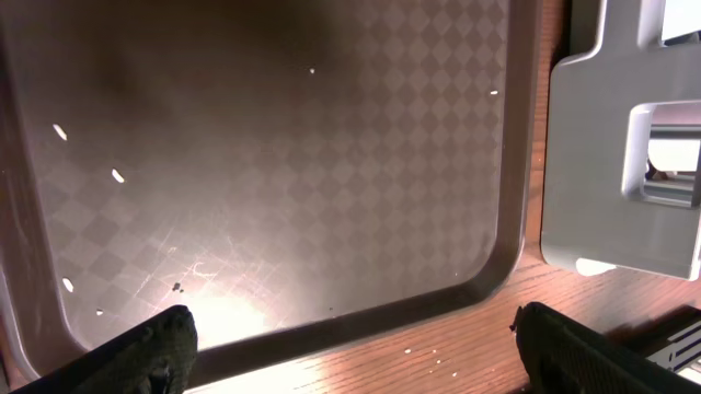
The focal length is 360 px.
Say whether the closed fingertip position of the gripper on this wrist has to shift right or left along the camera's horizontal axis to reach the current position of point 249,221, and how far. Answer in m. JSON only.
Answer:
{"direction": "left", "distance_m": 0.056}

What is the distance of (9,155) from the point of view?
0.144 metres

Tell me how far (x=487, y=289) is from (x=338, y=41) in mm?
203

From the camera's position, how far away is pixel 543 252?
304mm

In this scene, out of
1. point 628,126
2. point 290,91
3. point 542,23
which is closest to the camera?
point 290,91

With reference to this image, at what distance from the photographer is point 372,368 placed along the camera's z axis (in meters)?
0.252

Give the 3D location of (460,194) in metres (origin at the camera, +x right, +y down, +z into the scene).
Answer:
(0.076, -0.002, 0.253)

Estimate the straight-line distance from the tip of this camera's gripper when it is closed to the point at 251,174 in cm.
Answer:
11.8

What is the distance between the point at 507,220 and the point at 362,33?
0.563 ft

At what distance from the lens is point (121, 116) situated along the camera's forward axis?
0.526 feet

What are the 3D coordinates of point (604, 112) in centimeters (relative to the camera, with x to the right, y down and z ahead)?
(17.3, -5.9, 24.4)

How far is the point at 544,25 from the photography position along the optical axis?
0.859ft

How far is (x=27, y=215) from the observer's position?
0.492ft

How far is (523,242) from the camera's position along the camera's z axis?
26.9 cm

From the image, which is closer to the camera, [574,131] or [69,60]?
[69,60]

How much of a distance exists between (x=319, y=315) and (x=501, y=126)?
18.3cm

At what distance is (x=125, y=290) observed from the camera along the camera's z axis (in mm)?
174

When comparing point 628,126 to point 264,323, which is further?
point 628,126

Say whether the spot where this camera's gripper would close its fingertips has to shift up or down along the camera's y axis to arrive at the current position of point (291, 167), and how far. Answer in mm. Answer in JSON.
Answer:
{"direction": "up", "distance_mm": 50}

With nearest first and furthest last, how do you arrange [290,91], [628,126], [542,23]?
1. [290,91]
2. [628,126]
3. [542,23]

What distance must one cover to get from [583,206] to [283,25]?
0.244 metres

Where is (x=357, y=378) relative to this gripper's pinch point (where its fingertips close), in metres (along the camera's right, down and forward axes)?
(0.004, 0.093, 0.152)

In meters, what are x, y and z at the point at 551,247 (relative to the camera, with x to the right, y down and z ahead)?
(0.165, 0.042, 0.295)

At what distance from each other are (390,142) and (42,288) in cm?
18.9

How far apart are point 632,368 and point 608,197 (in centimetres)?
23.2

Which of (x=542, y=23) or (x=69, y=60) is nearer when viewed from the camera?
(x=69, y=60)

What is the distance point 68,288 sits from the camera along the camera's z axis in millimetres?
163
